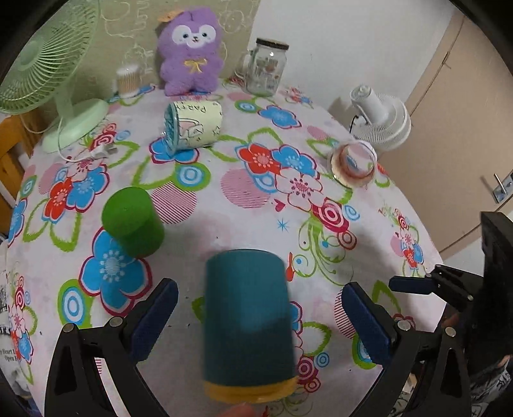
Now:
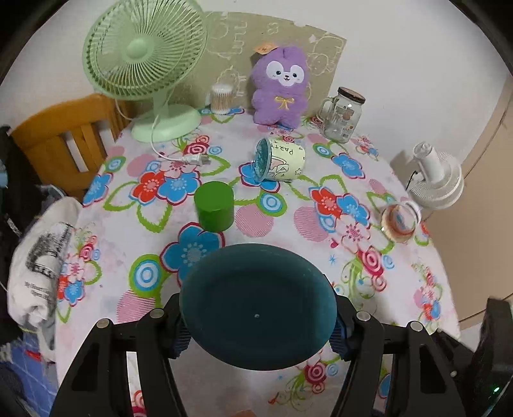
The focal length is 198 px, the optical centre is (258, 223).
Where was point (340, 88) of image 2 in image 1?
[258, 39]
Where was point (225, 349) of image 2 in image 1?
on the gripper
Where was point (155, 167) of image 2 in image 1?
[63, 175]
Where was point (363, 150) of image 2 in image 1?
[294, 100]
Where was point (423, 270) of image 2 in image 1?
[393, 213]
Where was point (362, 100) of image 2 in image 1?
[285, 46]
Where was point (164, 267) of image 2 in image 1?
[86, 292]
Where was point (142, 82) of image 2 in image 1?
[36, 86]
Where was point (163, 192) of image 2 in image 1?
[72, 200]
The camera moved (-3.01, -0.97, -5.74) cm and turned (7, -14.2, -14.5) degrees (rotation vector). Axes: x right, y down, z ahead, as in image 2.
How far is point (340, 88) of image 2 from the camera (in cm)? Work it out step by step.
In image 1: (258, 39)
Lens distortion: too large to triangulate
Depth ~ 35.5 cm
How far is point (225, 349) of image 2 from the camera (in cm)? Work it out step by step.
In image 1: it moves with the camera, so can't triangulate
Depth ~ 6.9 cm
